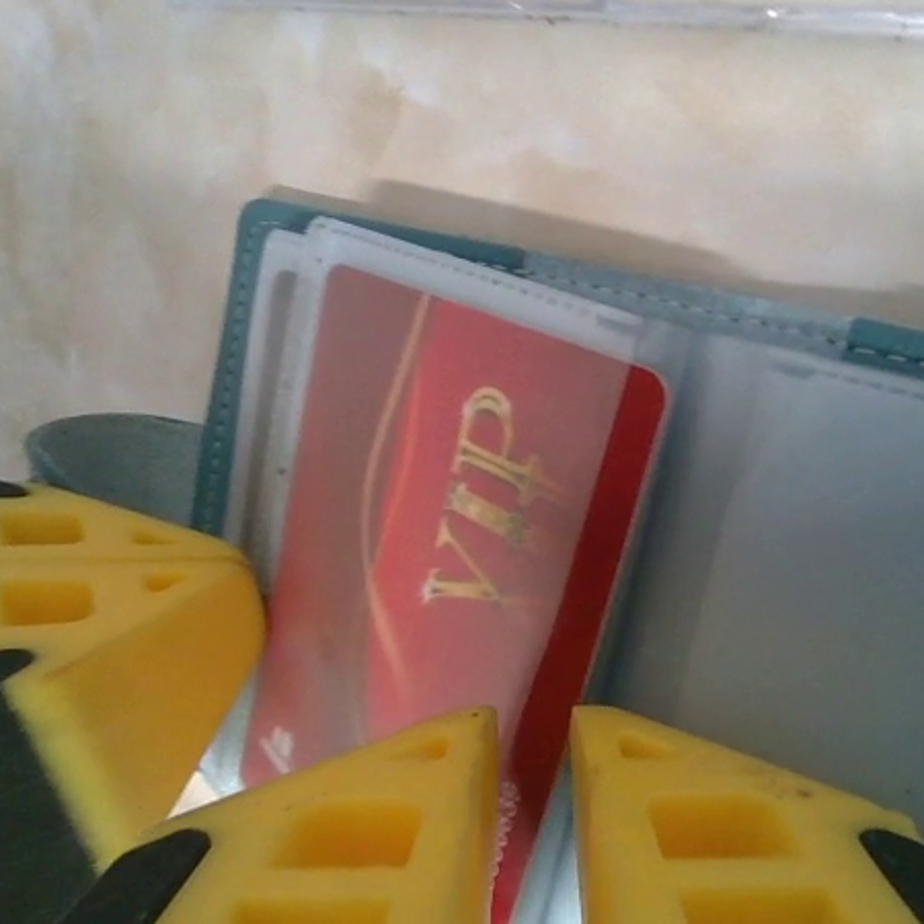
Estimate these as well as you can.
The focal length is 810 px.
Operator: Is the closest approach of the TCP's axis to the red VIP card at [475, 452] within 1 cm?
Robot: Nope
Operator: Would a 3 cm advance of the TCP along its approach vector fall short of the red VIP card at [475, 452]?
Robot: Nope
